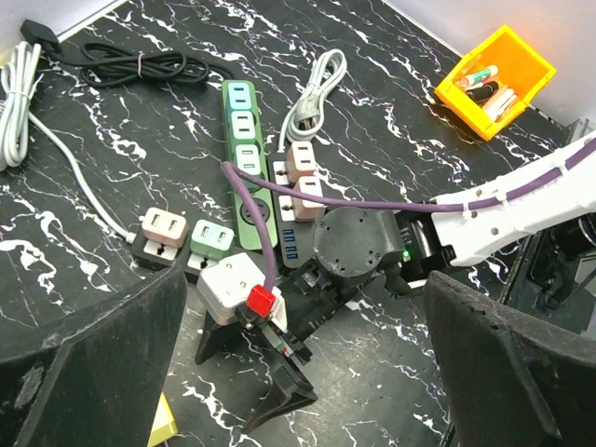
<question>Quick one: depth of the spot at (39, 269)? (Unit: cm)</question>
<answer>roughly 43.8 cm</answer>
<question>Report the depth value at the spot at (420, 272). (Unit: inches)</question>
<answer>roughly 14.3 in</answer>
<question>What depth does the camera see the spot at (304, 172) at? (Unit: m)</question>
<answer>roughly 0.484 m</answer>
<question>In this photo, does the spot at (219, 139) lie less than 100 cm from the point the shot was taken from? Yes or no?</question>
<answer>yes</answer>
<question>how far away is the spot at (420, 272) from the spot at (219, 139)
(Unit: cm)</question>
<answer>roughly 33.1 cm</answer>
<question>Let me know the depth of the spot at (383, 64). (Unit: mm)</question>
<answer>roughly 686 mm</answer>
